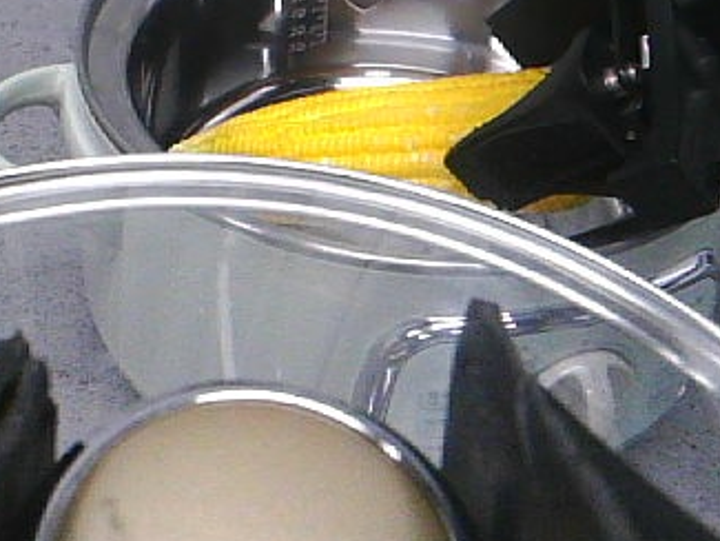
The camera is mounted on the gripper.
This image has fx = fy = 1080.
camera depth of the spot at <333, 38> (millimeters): 480
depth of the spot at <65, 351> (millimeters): 427
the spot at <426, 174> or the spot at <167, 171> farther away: spot at <426, 174>
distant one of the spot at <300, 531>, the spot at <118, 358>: spot at <118, 358>
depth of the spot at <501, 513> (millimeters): 107
